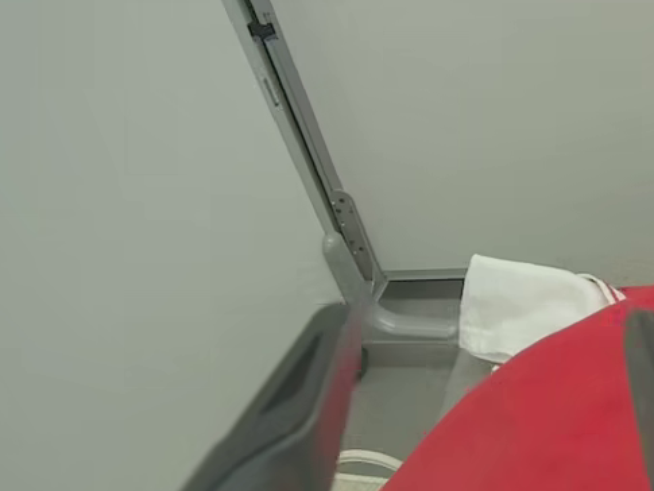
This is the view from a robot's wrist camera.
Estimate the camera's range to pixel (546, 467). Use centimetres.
approx. 30.1 centimetres
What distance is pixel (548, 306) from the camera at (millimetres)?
approx. 391 millimetres
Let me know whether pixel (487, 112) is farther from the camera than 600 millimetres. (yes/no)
yes
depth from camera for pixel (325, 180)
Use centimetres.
approx. 98.1 centimetres
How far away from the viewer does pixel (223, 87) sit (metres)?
approx. 0.773 metres
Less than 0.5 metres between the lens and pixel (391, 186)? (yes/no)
no
